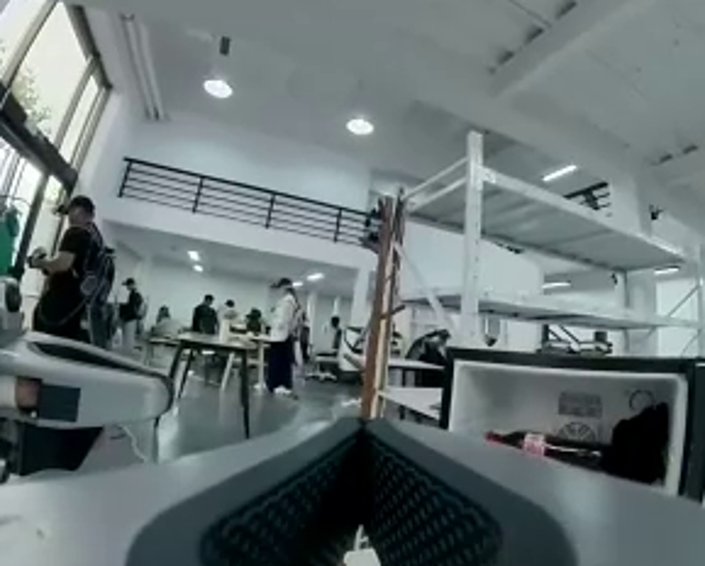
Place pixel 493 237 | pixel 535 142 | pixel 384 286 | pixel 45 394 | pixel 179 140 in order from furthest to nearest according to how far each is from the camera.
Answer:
pixel 179 140 → pixel 535 142 → pixel 493 237 → pixel 384 286 → pixel 45 394

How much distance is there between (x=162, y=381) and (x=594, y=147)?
10.116 feet

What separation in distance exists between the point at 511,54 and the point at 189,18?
1.847 meters

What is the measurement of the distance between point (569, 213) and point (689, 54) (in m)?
1.406

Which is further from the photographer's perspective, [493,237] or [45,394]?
[493,237]

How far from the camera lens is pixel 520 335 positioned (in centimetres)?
451.2

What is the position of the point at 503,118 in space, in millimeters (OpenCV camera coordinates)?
(961, -1036, 2072)

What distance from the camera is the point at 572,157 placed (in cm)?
232.9

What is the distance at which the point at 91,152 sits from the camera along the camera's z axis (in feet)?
17.244

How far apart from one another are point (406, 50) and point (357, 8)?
366mm

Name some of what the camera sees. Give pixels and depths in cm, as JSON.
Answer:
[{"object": "fridge", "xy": [572, 413], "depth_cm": 66.9}]

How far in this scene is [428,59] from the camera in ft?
6.159

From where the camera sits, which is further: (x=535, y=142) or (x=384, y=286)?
(x=535, y=142)

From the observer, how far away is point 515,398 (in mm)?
756

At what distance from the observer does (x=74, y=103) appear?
4358mm

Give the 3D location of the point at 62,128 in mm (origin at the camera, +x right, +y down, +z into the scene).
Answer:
(-4258, -2125, 4290)

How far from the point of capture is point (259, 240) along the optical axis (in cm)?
633.6

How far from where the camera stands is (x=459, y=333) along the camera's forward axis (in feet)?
3.741
